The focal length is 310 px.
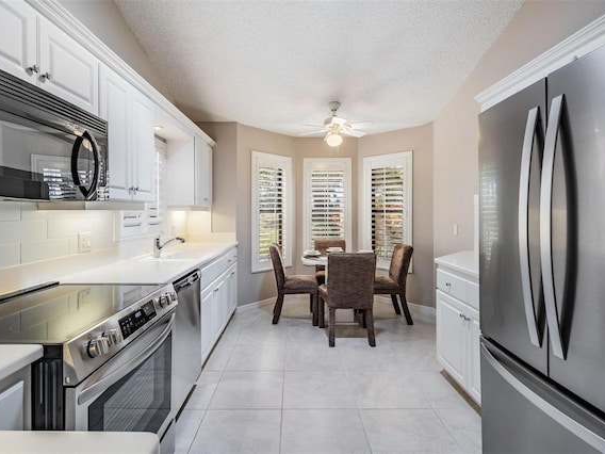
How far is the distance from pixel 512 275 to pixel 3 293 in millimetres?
2302

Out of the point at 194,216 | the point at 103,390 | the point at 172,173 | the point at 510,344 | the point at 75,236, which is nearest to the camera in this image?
the point at 103,390

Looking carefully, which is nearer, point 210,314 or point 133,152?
point 133,152

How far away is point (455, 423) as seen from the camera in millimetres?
2001

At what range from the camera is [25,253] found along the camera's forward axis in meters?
1.60

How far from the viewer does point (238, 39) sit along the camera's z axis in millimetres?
2626

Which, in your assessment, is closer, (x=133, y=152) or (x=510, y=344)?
(x=510, y=344)

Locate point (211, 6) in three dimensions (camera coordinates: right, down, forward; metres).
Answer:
(-0.67, -1.61, 2.26)

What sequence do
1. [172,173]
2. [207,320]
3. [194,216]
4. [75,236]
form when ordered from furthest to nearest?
[194,216], [172,173], [207,320], [75,236]

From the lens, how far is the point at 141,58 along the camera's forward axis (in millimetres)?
2827

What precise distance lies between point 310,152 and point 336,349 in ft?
10.3

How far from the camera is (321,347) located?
3.14 m

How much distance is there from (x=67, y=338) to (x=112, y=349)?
18 centimetres

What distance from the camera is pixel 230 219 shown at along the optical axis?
4.22 meters

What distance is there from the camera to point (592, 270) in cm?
94

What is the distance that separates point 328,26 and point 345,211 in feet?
9.82

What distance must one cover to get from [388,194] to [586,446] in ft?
13.1

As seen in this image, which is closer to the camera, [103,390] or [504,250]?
[103,390]

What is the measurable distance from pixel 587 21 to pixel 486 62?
109 centimetres

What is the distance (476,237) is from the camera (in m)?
3.02

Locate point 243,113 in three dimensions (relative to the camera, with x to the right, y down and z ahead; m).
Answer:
(-0.77, -1.46, 4.00)

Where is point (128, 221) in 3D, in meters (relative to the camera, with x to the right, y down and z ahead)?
(-1.48, -0.05, 2.60)

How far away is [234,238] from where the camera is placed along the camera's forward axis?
420 cm
